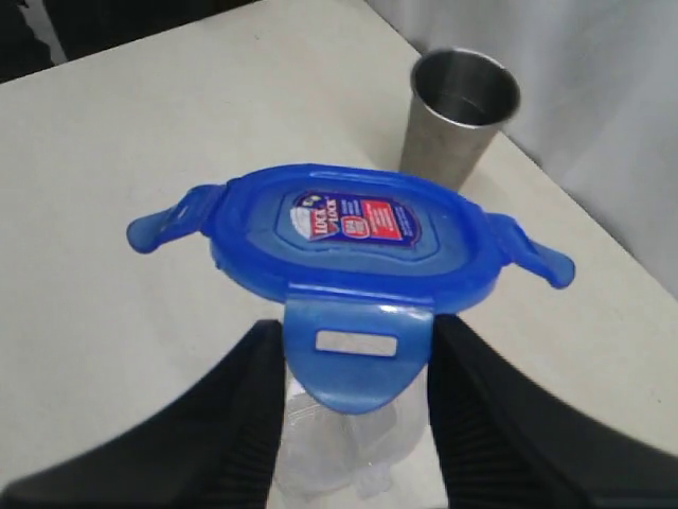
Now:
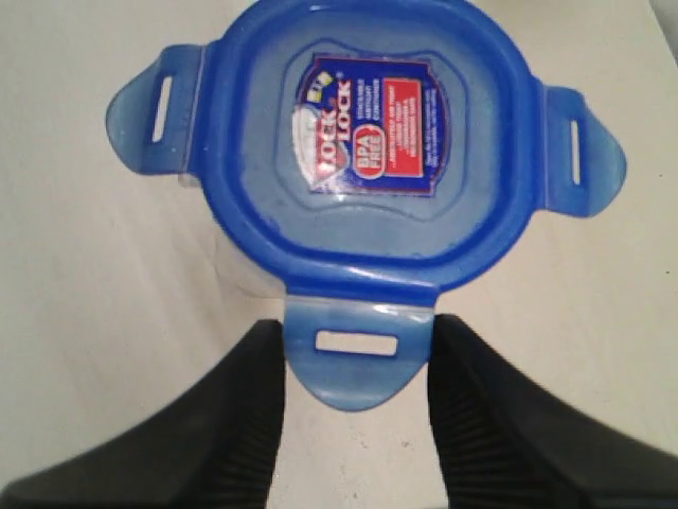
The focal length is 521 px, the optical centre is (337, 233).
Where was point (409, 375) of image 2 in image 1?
moved
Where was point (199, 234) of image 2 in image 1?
hidden
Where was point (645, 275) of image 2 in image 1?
[643, 414]
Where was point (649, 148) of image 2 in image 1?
[608, 306]
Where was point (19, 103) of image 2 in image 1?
[128, 390]
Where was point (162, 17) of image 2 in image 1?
[217, 304]
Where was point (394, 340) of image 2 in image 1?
moved
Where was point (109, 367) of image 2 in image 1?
out of view
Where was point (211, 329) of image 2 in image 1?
out of view
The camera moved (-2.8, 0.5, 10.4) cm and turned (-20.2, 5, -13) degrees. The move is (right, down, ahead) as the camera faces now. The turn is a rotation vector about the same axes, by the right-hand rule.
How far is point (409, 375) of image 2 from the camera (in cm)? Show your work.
Match in image 1: it moved, so can't triangulate
Depth ≈ 12.0 cm
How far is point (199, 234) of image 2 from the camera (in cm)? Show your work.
Match in image 1: hidden, so can't triangulate
Depth ≈ 27.9 cm
